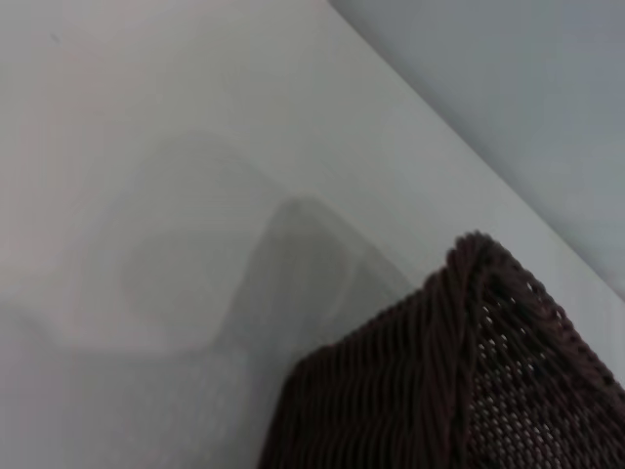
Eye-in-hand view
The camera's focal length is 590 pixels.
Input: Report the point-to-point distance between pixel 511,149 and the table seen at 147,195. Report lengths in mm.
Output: 309 millimetres
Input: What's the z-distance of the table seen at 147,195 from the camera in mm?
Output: 240 millimetres
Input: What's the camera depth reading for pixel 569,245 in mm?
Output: 543 millimetres
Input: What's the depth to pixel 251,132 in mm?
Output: 292 millimetres
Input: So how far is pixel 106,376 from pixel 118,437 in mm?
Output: 21 millimetres
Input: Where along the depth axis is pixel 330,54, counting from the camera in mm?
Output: 356 millimetres
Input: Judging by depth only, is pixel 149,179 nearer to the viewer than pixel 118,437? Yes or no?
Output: No
